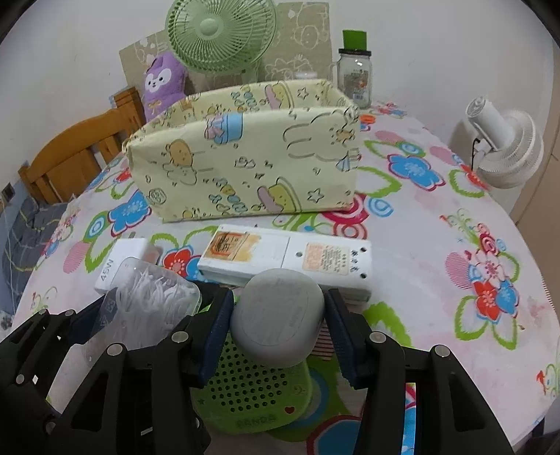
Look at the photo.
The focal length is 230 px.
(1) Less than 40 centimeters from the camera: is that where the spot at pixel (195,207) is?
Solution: Yes
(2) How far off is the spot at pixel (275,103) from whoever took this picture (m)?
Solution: Roughly 0.261 meters
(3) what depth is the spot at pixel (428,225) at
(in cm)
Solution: Roughly 18.4 centimeters
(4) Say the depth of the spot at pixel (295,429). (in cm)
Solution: Roughly 8.9 centimeters
